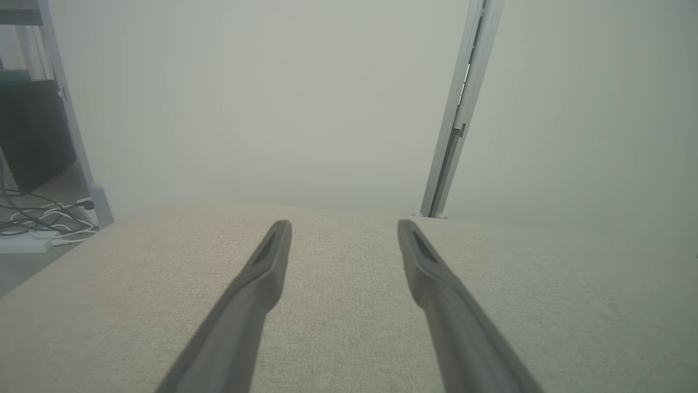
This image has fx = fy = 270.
Operator: Which object, point (463, 194) or point (198, 302), has more distance to the camera?
Options: point (198, 302) | point (463, 194)
Robot: point (463, 194)
Operator: Which object, point (609, 291) or point (365, 61), has more distance to the camera?
Options: point (609, 291) | point (365, 61)
Robot: point (365, 61)
Operator: Which object, point (318, 39) or point (470, 132), has more distance to the camera?
Options: point (470, 132) | point (318, 39)
Robot: point (470, 132)
